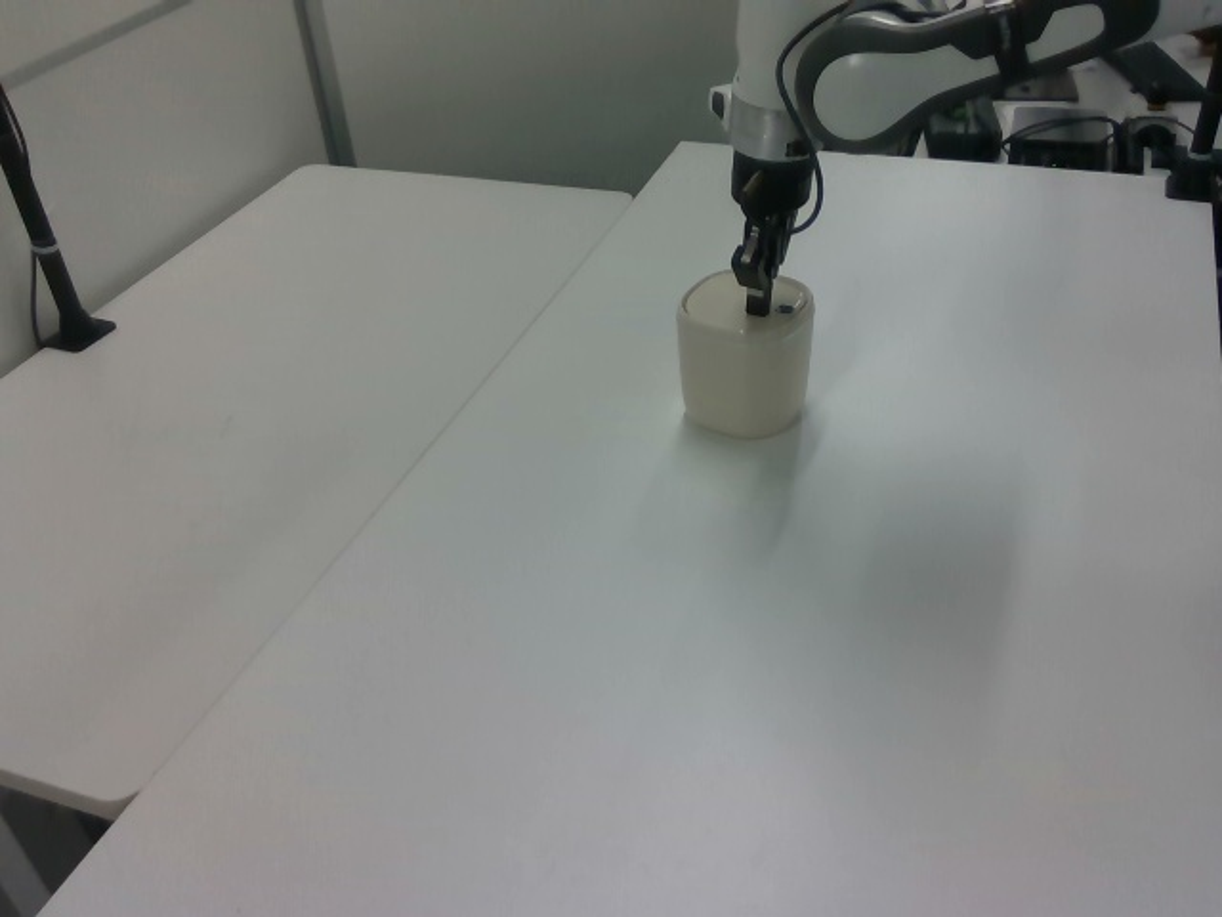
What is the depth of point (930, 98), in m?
0.87
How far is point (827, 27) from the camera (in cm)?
96.3
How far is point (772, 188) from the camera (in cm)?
105.4
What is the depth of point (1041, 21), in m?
0.82
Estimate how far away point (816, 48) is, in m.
0.89
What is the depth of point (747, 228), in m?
1.08
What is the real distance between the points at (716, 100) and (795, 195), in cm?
12.0
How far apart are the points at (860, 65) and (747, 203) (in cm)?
22.2
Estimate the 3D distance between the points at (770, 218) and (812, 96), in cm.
19.5
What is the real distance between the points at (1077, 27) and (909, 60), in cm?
11.5
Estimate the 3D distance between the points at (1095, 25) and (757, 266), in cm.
35.7
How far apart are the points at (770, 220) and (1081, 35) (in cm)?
32.9
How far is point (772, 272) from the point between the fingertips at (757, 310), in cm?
5.3
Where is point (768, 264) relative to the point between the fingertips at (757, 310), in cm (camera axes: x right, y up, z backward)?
0.4, 3.7, 5.7
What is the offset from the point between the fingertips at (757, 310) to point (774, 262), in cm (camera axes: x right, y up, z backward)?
0.9, 3.8, 6.1
